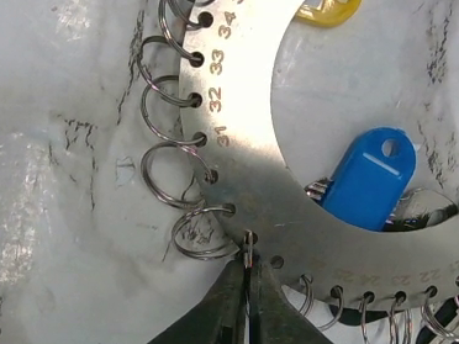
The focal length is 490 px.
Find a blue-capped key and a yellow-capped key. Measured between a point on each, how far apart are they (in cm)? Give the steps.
Blue-capped key: pixel (373, 174), depth ≈ 15.6 cm
Yellow-capped key: pixel (334, 10), depth ≈ 14.8 cm
Difference in the image plane ≈ 5.2 cm
Depth difference = 15.6 - 14.8 = 0.8 cm
Straight-line distance = √(difference in the image plane² + depth difference²) = √(5.2² + 0.8²) = 5.3 cm
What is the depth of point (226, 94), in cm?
14.4
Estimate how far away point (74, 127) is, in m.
0.146
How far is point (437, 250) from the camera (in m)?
0.164
